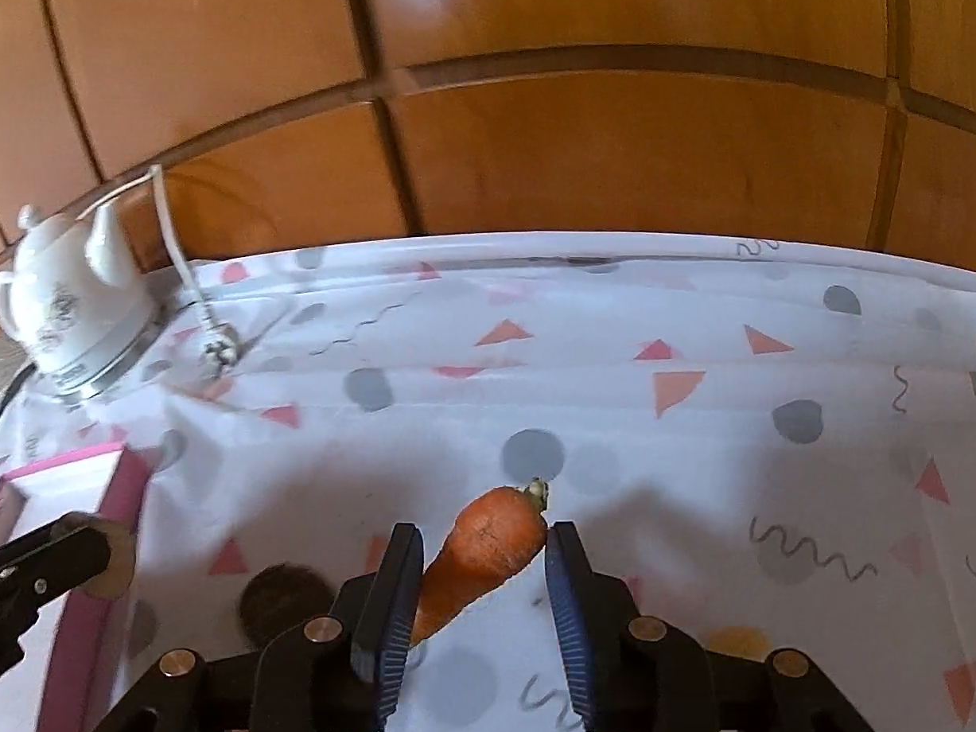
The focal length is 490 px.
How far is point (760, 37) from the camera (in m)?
0.21
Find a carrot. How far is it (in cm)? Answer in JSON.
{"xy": [486, 558], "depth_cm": 11.0}
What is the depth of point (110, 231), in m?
0.33
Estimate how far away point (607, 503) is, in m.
0.21
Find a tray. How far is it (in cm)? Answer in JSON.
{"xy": [88, 479], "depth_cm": 25.9}
